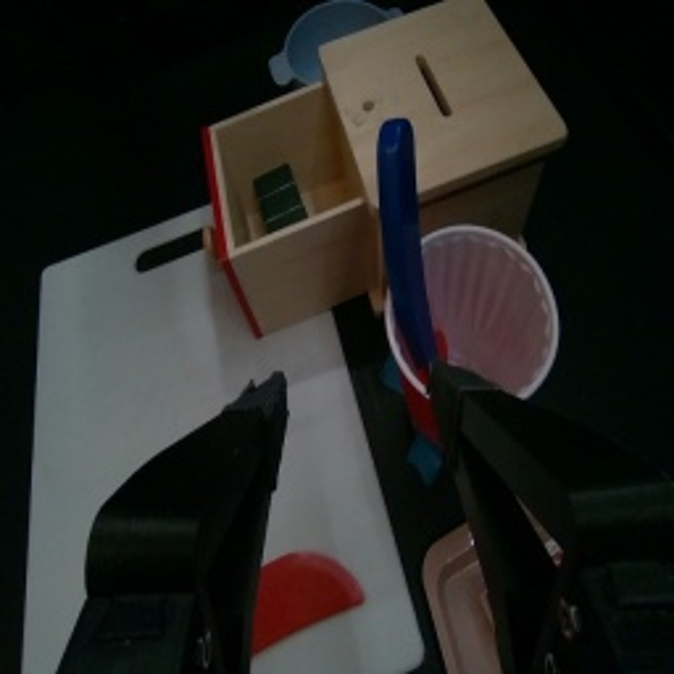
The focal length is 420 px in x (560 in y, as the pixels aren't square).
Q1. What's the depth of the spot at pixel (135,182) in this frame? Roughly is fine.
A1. Approximately 47 cm.

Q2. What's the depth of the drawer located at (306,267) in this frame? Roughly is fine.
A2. Approximately 34 cm.

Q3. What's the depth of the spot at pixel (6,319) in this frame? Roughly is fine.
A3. Approximately 42 cm.

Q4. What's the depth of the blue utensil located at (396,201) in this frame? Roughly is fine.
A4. Approximately 22 cm.

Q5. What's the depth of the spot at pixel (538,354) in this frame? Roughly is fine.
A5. Approximately 26 cm.

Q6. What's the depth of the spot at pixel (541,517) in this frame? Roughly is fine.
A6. Approximately 8 cm.

